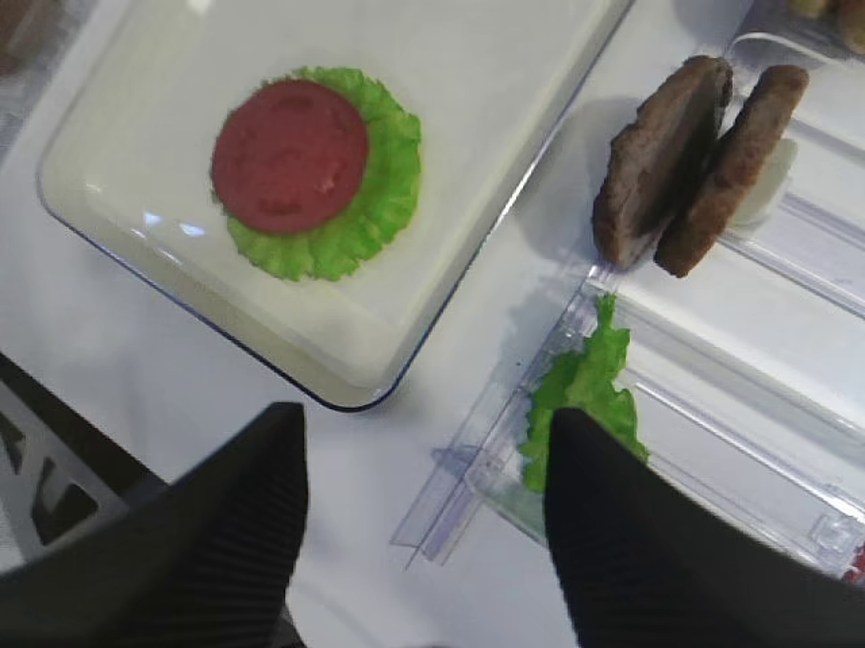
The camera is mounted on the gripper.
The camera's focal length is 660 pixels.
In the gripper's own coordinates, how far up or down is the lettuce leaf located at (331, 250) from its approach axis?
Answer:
down 3.2 cm
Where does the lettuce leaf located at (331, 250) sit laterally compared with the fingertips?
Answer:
left 5.2 cm
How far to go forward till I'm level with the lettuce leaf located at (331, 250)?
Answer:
22.3 cm
